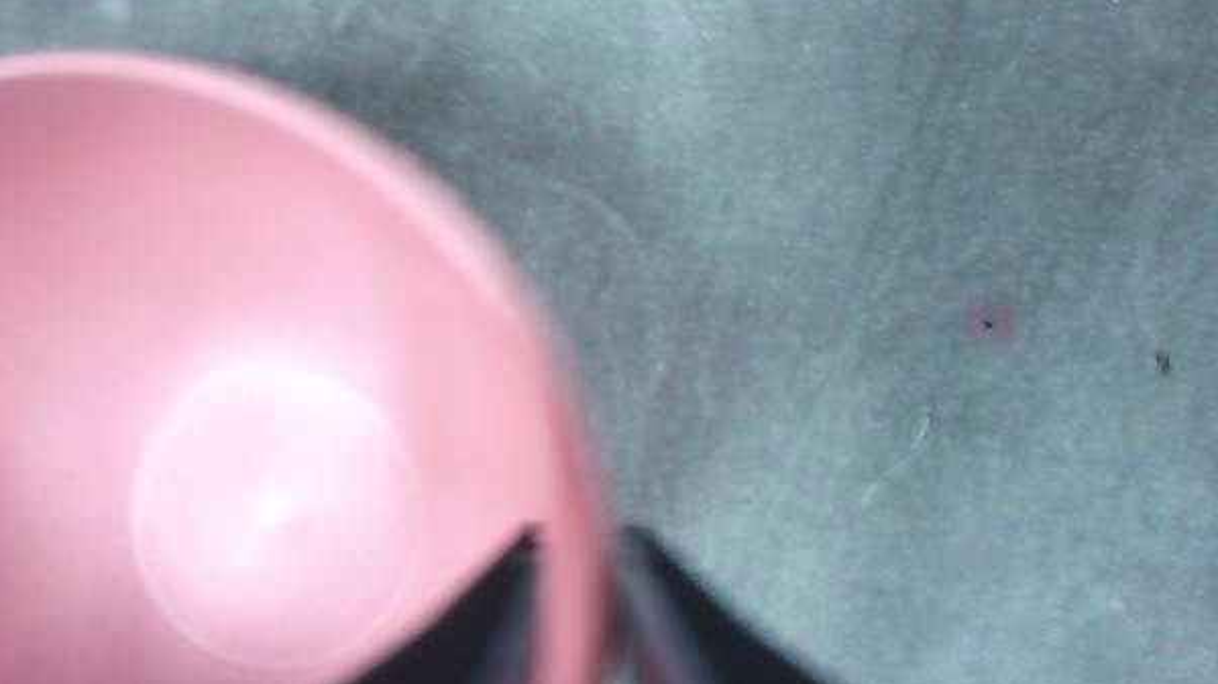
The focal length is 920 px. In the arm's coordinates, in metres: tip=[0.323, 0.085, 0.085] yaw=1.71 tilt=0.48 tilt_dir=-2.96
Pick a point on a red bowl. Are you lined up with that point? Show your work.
Red bowl: at (249, 400)
Where the gripper would land: (592, 577)
Offset right in the image ≈ -0.071 m
Offset up in the image ≈ 0.029 m
Image right, in the arm's axes = (cos(yaw), sin(yaw)) = (cos(1.71), sin(1.71)) = (-0.139, 0.990)
Image up, in the arm's axes = (-sin(yaw), cos(yaw)) = (-0.990, -0.139)
Move = offset right * image right + offset up * image up = -0.071 * (-0.139, 0.990) + 0.029 * (-0.990, -0.139) = (-0.019, -0.074) m
New position = tip + move = (0.323, 0.085) + (-0.019, -0.074) = (0.304, 0.011) m
Distance to move = sqrt((-0.019)^2 + (-0.074)^2) = 0.076 m
Lined up (within 0.02 m)? 0.076 >= 0.02, so no
